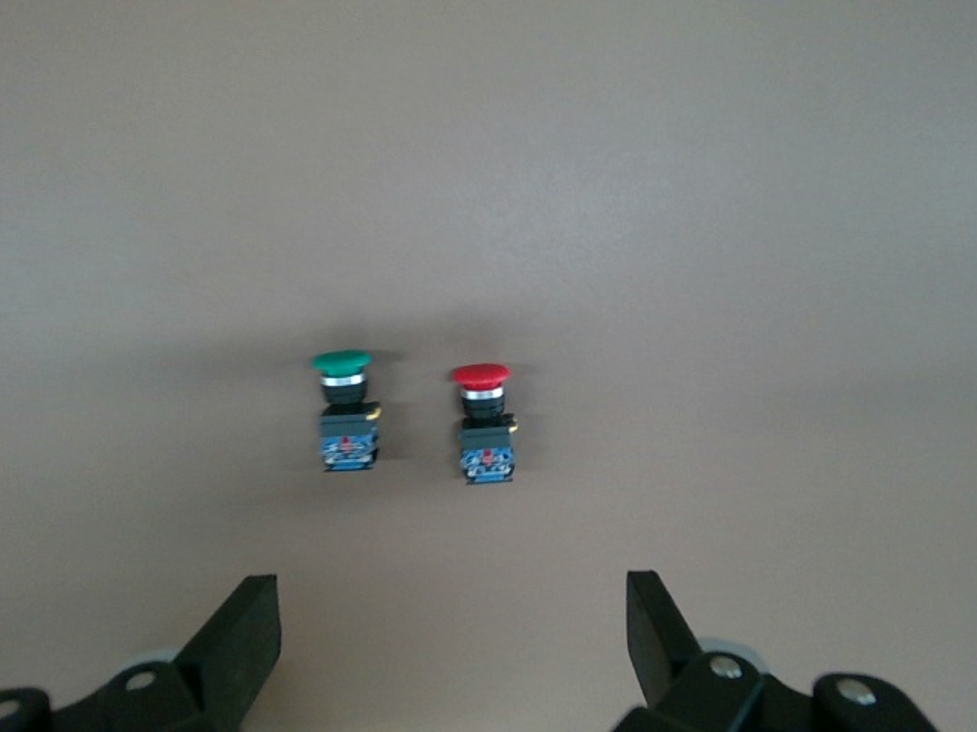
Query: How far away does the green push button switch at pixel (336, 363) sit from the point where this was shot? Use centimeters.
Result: Roughly 39.1 cm
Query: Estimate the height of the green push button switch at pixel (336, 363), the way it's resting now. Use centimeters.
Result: Roughly 2.7 cm
